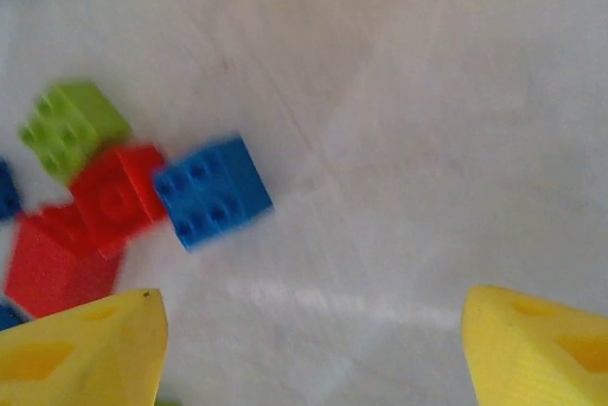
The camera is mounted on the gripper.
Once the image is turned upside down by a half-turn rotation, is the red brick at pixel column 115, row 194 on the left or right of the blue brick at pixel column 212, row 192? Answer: right
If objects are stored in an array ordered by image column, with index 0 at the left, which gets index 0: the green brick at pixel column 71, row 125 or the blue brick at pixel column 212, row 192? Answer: the green brick
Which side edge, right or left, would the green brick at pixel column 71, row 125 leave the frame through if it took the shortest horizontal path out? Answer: left
